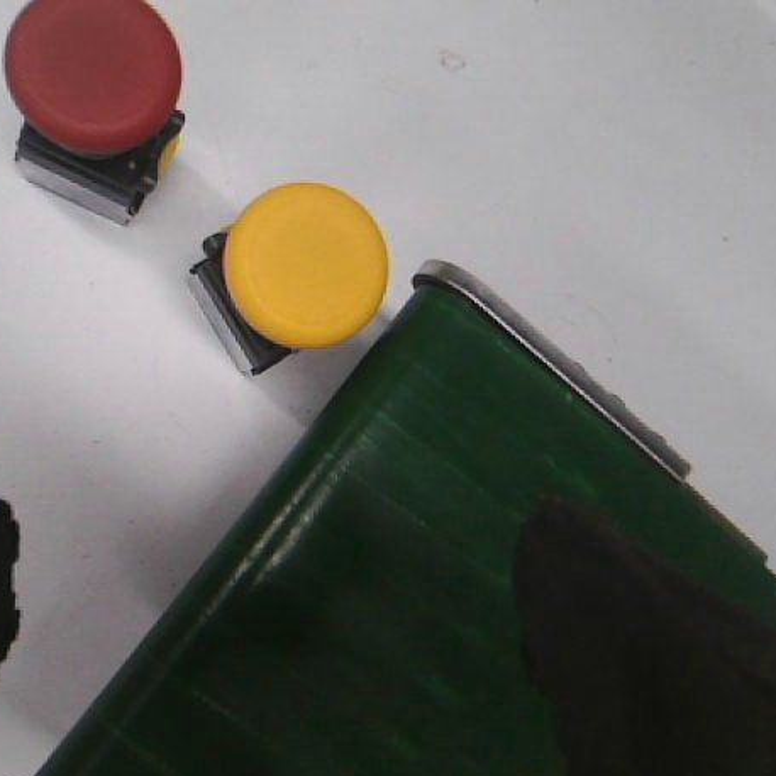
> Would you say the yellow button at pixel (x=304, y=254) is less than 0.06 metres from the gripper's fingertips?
no
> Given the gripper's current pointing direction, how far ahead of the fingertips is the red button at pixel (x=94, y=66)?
around 10.1 centimetres
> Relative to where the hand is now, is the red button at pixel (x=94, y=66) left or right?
left
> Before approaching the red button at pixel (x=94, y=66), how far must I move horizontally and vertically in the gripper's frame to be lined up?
left 3.8 centimetres, up 7.0 centimetres
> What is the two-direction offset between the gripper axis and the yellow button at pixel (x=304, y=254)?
right 0.9 centimetres, up 3.0 centimetres
